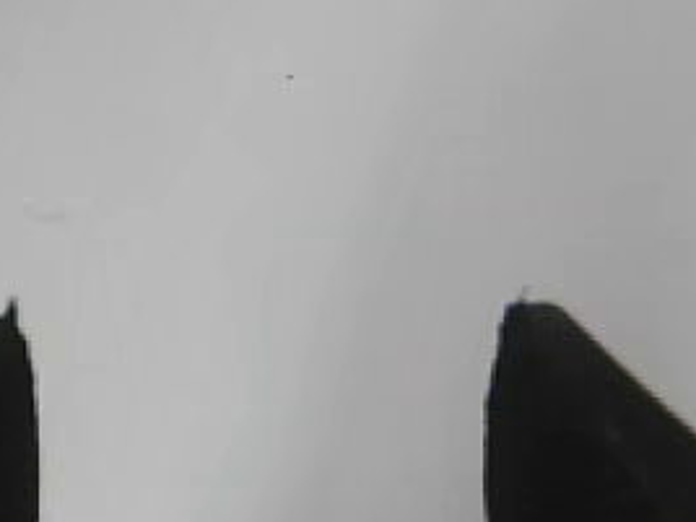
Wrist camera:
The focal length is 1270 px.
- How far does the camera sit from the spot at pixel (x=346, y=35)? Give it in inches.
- around 15.2 in
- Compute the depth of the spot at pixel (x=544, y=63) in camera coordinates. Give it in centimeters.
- around 38.6 cm
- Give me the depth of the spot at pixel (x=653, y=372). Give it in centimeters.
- around 35.8 cm
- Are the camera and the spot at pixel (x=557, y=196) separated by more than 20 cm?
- yes
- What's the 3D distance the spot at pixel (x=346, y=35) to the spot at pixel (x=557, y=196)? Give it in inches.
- around 3.2 in
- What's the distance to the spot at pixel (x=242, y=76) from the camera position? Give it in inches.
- around 15.0 in
